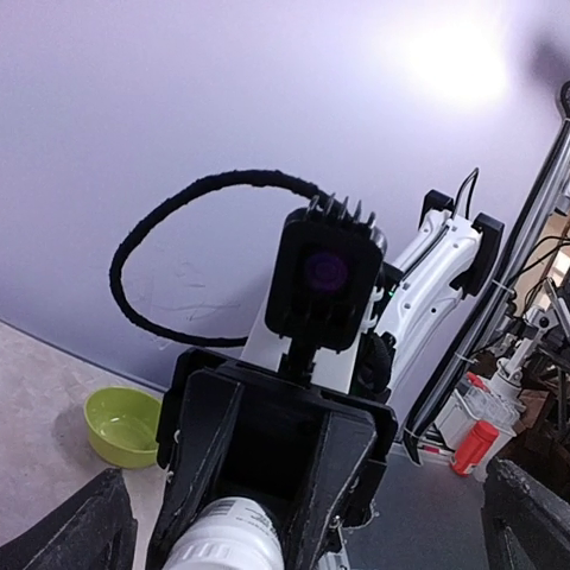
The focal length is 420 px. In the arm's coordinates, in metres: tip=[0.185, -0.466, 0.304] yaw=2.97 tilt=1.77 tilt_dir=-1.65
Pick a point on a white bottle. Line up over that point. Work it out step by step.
White bottle: at (233, 534)
Going straight down, the gripper lands at: (277, 539)
Offset right in the picture ≈ -0.012 m
Offset up in the picture ≈ -0.006 m
Picture right, in the arm's axes = (cos(yaw), sin(yaw)) = (cos(2.97), sin(2.97)) = (-0.985, 0.171)
Picture up, in the arm's axes = (-sin(yaw), cos(yaw)) = (-0.171, -0.985)
Move = offset right × picture right + offset up × picture up = -0.012 × (-0.985, 0.171) + (-0.006) × (-0.171, -0.985) = (0.013, 0.004) m
Target = tip + move = (0.185, -0.466) + (0.013, 0.004) = (0.198, -0.462) m
Distance to move = √(0.013² + 0.004²) = 0.014 m
Lined up before moving (within 0.02 m)? 0.014 < 0.02, so yes
